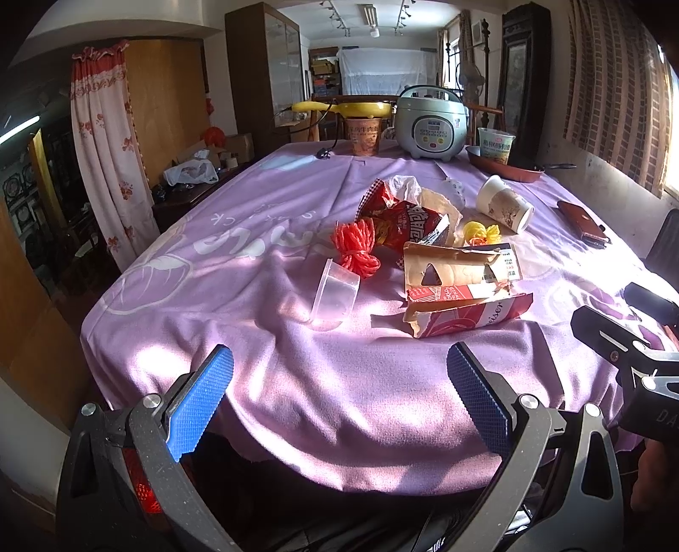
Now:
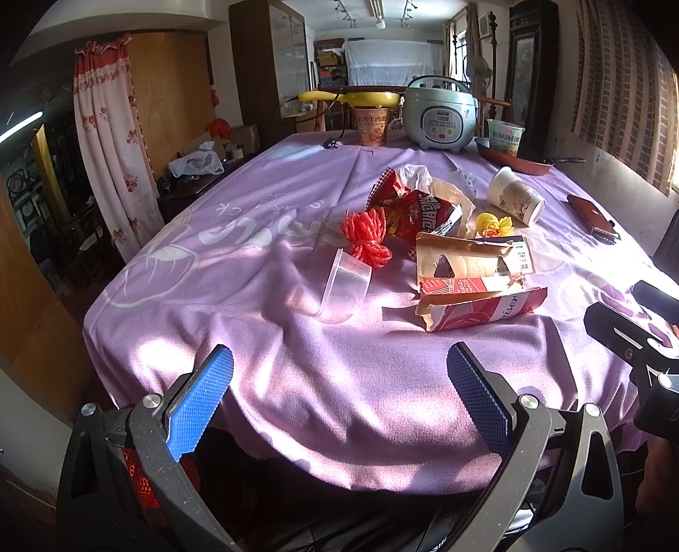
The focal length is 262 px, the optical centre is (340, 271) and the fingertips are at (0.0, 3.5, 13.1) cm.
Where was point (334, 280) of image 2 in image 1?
[324, 290]
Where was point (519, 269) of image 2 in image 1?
[506, 276]
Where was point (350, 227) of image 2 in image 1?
[340, 238]
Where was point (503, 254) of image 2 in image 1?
[490, 262]
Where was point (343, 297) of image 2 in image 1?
[334, 305]
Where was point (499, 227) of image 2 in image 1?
[486, 235]
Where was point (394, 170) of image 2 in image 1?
[383, 182]
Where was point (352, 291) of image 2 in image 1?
[341, 299]
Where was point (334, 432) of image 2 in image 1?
[325, 434]
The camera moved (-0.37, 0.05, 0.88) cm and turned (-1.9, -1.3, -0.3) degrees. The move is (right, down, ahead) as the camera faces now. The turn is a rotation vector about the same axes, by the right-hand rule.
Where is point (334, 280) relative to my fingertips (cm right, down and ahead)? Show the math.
Same point in image 1: (324, 290)
Lens distortion: small
With the camera's turn undone = (324, 290) rotated by (1.9, 1.3, 0.3) degrees = (330, 281)
Parallax in x = 330 - 334 = -4 px, too small to triangulate
Depth by eye: about 19.4 cm
Right of the camera = (x - centre x) * depth / focal length = (334 - 340) * 19.4 / 262 = -0.4 cm
Down from the camera = (y - centre y) * depth / focal length = (280 - 271) * 19.4 / 262 = 0.7 cm
From the fingertips = (right, down, depth) - fingertips = (-0.4, 0.7, 19.4) - (0.0, 3.5, 13.1) = (-0.4, -2.8, 6.3) cm
Is that point where the fingertips would close? no
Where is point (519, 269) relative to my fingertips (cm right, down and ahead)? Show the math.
Same point in image 1: (506, 276)
Lens distortion: too large to triangulate
Depth by eye: about 22.4 cm
Right of the camera: about 18.5 cm
Down from the camera: about -0.2 cm
From the fingertips = (right, down, depth) - fingertips = (18.5, -0.2, 22.4) - (0.0, 3.5, 13.1) = (18.5, -3.7, 9.3) cm
Is that point where the fingertips would close? no
